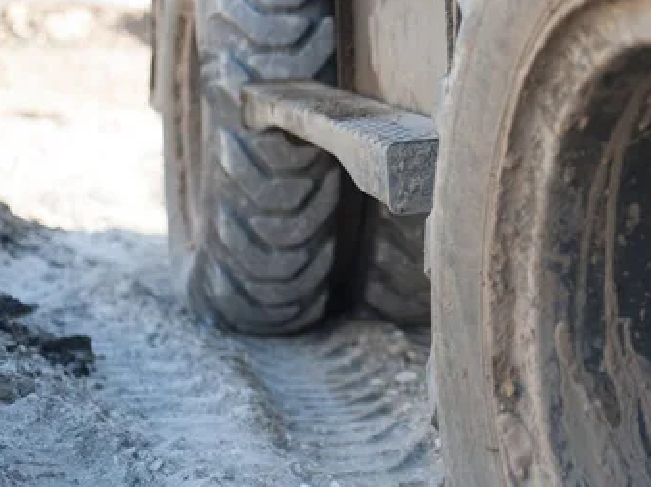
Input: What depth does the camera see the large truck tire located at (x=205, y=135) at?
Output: 501cm
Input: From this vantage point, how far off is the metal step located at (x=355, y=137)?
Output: 384cm
